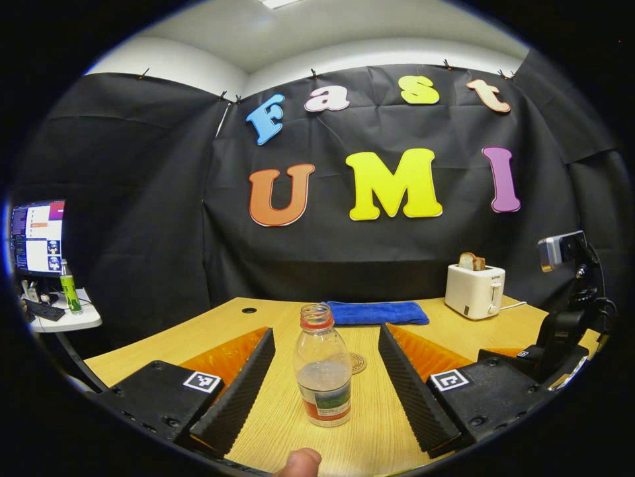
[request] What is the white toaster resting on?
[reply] The wooden table
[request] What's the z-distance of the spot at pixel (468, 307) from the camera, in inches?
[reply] 17.0 inches
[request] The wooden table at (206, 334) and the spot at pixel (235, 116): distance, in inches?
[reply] 49.3 inches
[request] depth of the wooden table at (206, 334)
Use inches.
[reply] 17.7 inches
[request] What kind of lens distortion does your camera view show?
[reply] Wide-angle fisheye distortion with dark corners
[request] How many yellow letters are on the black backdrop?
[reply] There are two yellow letters.
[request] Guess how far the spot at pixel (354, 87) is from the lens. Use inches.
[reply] 30.4 inches
